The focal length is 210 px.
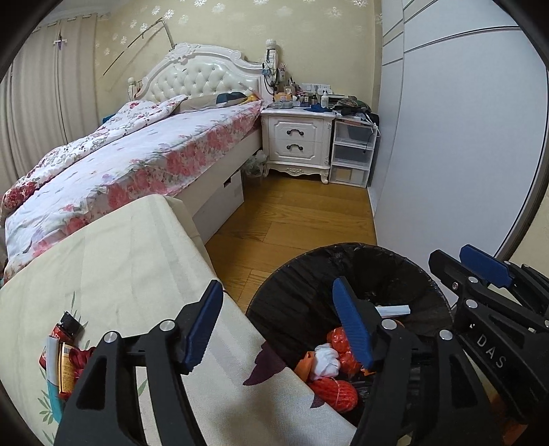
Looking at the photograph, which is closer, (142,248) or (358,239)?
(142,248)

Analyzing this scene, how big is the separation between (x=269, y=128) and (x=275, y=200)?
53.5 cm

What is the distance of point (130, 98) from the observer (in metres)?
1.730

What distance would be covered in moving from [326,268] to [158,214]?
24.6 centimetres

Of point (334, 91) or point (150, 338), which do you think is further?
point (334, 91)

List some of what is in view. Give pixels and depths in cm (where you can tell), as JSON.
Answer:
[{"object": "small dark-capped bottle", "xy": [70, 325]}, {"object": "wooden floor", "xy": [302, 220], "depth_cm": 125.1}]

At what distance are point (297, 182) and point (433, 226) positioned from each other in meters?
1.211

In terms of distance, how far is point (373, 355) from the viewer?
6.0 cm

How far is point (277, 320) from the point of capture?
240 mm

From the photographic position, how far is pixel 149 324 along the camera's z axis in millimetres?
135

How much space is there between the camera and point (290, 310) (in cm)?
25.4

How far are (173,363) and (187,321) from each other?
2.4cm

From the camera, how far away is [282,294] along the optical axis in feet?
0.853

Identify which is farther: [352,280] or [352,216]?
[352,216]

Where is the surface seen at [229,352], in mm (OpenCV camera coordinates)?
(-33, 83, 124)

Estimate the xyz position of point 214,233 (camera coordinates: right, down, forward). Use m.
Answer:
(-0.359, 0.018, 1.157)

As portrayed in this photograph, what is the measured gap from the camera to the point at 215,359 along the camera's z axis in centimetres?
12.0

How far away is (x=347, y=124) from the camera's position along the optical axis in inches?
51.22
